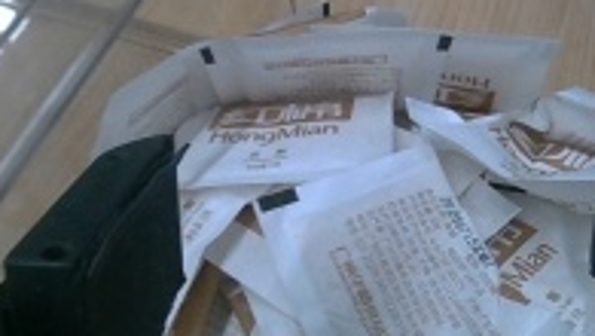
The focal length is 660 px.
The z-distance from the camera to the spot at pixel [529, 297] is 14 centimeters.
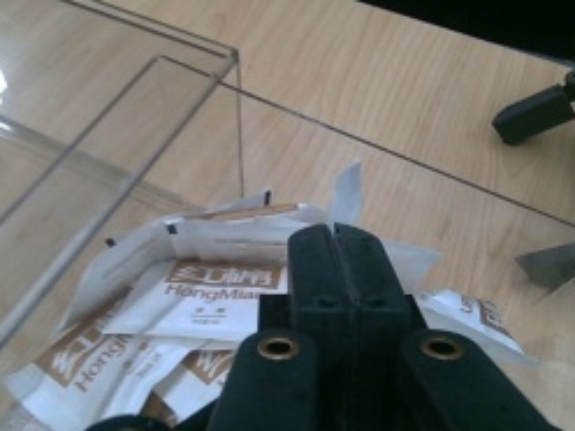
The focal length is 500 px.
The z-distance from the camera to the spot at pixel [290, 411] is 6 centimeters.
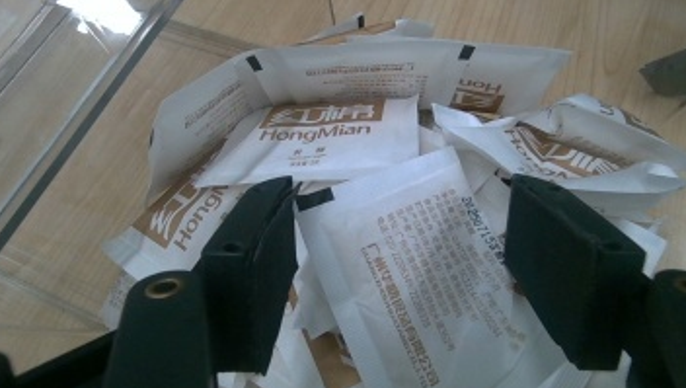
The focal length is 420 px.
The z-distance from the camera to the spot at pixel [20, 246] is 20 centimeters.
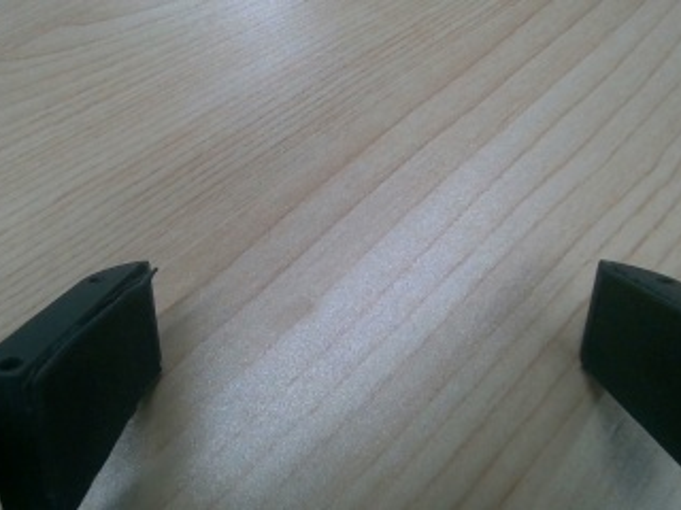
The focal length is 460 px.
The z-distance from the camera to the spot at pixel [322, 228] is 11 centimeters.
